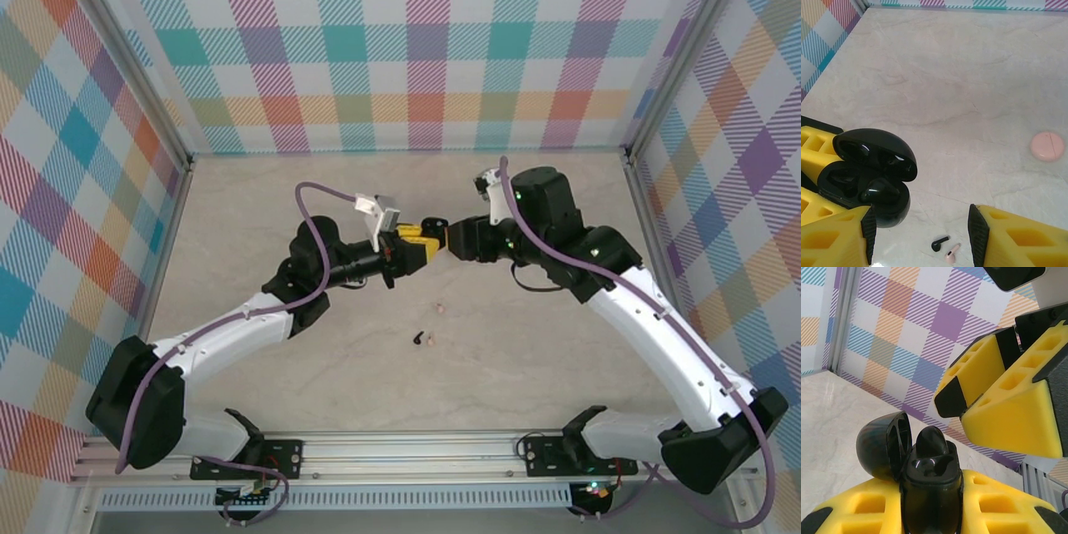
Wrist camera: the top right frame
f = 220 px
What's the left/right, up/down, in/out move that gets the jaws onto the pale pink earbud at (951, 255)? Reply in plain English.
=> It's 5.2 cm right, 25.7 cm down and 16.1 cm forward.
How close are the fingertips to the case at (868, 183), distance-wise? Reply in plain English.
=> Something like 3.2 cm.
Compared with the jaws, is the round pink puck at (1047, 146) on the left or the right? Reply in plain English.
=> The answer is right.
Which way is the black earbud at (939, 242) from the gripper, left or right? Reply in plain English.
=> Right, as far as I can tell.
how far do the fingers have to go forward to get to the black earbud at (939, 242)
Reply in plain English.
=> 17.9 cm along the approach axis.
